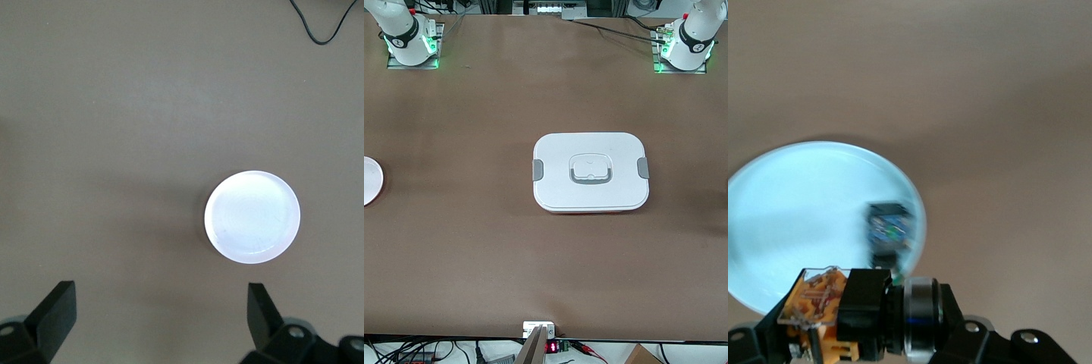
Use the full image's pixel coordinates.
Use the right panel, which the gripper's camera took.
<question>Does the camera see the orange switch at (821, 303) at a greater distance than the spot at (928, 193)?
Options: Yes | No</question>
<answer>No</answer>
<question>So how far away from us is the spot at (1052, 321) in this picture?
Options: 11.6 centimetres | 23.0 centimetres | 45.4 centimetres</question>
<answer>45.4 centimetres</answer>
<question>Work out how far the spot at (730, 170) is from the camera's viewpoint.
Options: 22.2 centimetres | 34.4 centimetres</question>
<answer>22.2 centimetres</answer>
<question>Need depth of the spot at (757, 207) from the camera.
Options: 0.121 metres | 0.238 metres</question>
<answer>0.238 metres</answer>
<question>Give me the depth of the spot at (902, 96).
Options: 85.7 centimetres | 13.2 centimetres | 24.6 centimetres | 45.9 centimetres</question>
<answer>24.6 centimetres</answer>
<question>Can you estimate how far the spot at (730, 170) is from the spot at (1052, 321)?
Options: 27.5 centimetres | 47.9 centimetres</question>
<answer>47.9 centimetres</answer>
